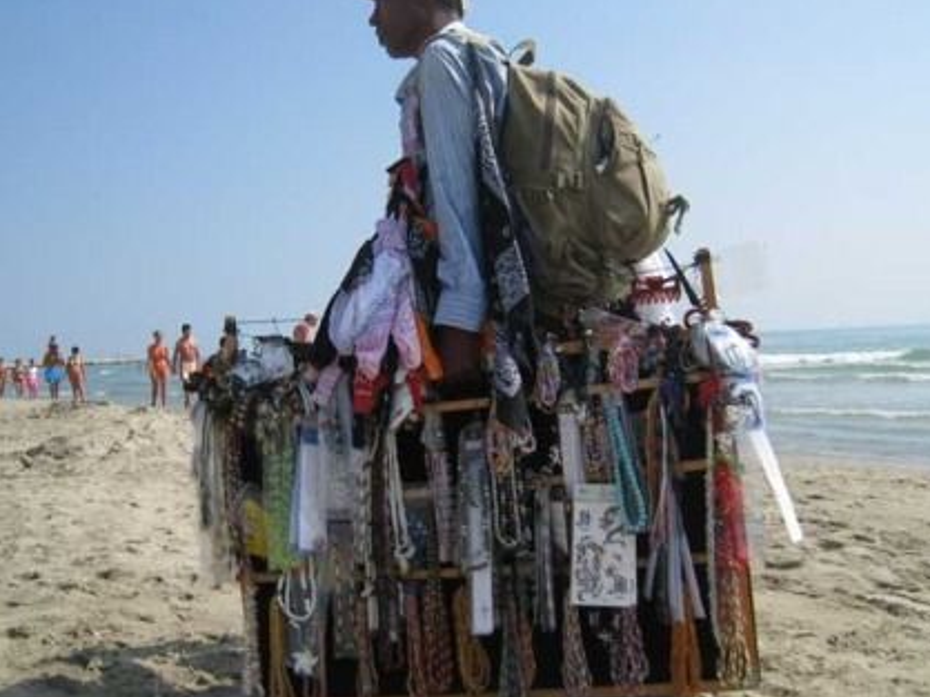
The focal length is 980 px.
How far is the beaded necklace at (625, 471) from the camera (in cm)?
263.1
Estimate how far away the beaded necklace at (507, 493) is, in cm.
267.4
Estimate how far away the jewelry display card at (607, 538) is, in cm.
263.9
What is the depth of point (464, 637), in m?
2.768
